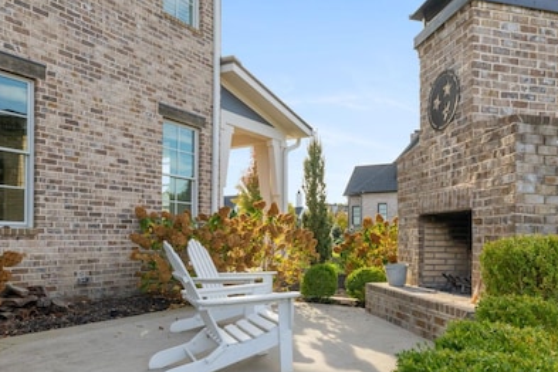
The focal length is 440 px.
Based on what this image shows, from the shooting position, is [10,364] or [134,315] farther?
[134,315]

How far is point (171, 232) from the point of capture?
617 cm

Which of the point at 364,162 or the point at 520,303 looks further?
the point at 364,162

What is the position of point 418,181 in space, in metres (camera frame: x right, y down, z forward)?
(1.99, -0.06, 6.12)

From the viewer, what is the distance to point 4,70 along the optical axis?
5.66 meters

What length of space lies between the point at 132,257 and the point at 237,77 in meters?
4.37

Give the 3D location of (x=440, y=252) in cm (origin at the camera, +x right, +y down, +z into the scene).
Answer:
(228, 93, 596)

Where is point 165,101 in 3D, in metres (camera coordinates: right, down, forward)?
(-1.86, -1.38, 7.60)

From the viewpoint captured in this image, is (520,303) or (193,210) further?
(193,210)

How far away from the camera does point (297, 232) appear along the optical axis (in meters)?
7.02

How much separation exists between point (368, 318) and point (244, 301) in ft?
10.2

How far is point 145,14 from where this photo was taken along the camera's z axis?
7371mm

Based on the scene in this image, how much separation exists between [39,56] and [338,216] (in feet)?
68.1

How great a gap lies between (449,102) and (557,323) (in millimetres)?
3291

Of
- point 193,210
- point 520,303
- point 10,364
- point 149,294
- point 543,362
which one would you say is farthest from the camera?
point 193,210

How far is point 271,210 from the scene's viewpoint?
730 centimetres

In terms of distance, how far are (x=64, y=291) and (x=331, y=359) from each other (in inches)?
159

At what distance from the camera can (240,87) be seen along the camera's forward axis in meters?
9.47

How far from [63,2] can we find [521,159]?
238 inches

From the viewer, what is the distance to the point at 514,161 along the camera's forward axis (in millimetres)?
4068

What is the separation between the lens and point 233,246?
20.7 ft

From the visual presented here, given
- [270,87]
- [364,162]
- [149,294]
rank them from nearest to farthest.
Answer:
1. [149,294]
2. [270,87]
3. [364,162]

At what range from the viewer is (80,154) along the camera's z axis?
6.35 m
